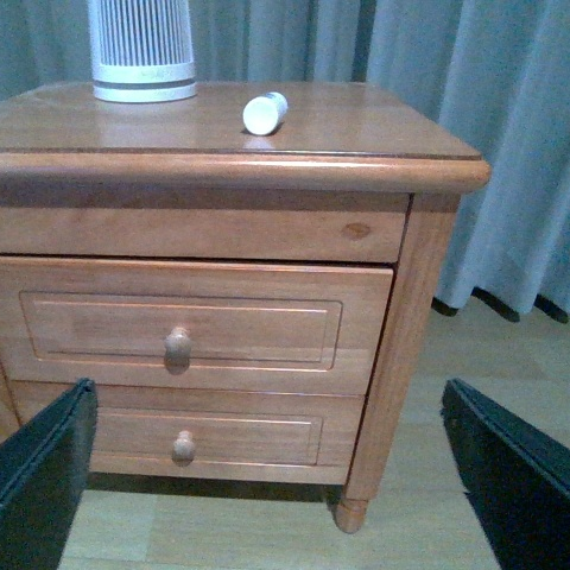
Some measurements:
The forward offset of the nightstand at 181,239 from the gripper's fingertips along the gripper's axis is 29 cm.
Seen from the wrist camera, the nightstand at 181,239 is offset from the fingertips by 5 cm left.
